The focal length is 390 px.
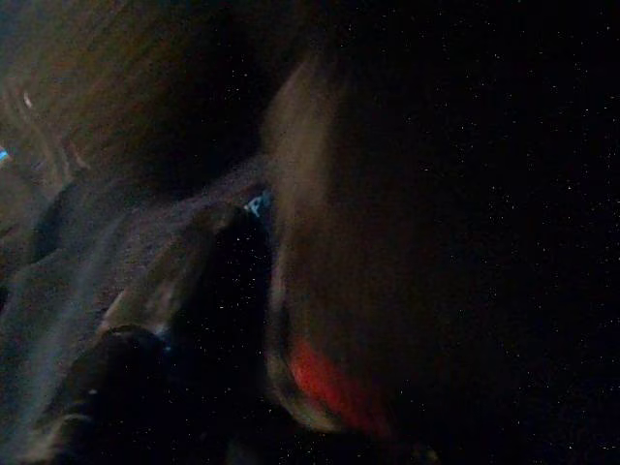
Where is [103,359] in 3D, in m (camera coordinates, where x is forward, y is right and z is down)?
(0.053, -0.028, 0.018)

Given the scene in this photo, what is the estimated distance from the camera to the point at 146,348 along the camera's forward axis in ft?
0.182

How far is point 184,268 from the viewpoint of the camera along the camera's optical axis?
0.065m

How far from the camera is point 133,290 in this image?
0.061m

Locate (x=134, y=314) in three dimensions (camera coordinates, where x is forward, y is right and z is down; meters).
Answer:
(0.058, -0.026, 0.013)

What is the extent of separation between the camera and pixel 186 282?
0.209 ft

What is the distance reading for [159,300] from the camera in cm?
6.0

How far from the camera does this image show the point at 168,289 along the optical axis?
6.2 centimetres

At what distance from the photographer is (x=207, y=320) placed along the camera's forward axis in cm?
6.5

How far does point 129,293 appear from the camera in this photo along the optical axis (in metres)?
0.061

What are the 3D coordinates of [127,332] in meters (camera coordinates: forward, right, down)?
(0.055, -0.026, 0.015)

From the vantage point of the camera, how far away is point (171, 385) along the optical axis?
0.058m
